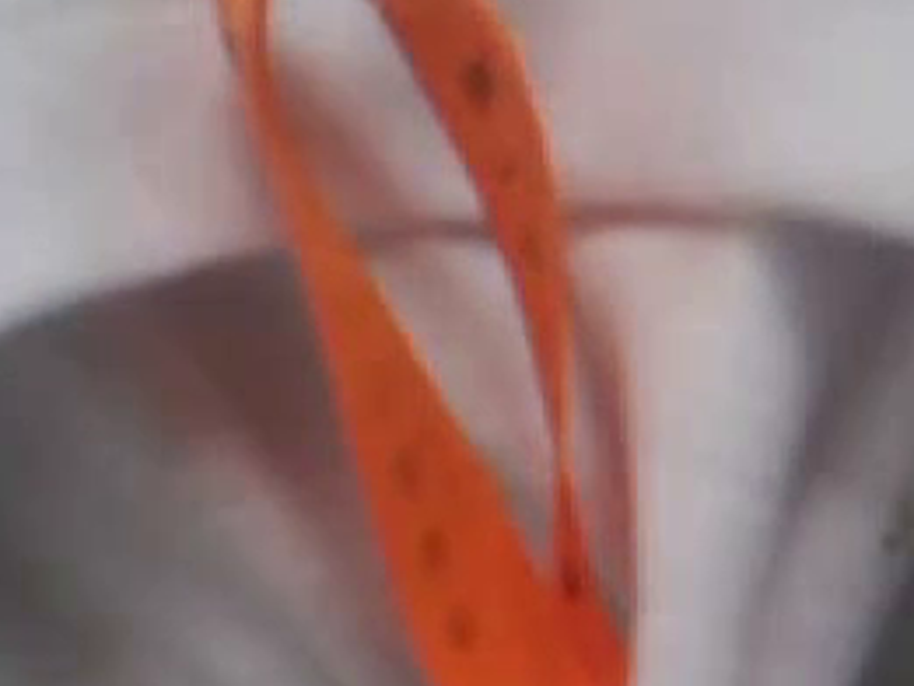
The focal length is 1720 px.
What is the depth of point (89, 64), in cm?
10.5
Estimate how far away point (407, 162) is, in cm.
10.8
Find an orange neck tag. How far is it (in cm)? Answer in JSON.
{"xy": [523, 652], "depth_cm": 10.4}
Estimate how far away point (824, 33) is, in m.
0.10
